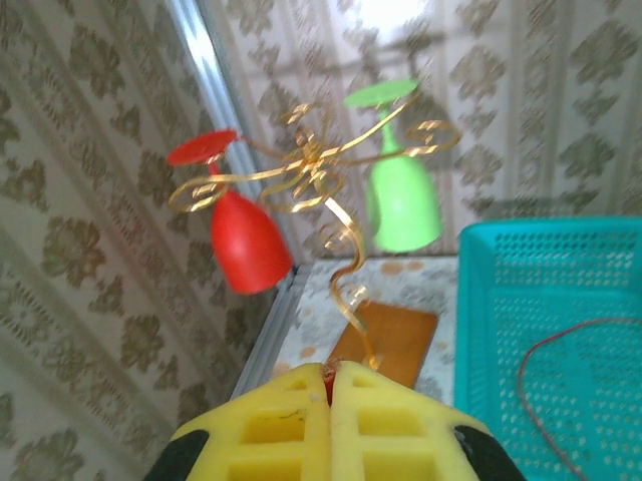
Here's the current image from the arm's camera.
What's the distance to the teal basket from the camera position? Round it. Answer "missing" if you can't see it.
approx. 22 inches
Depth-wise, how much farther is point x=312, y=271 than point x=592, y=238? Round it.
approx. 8 inches
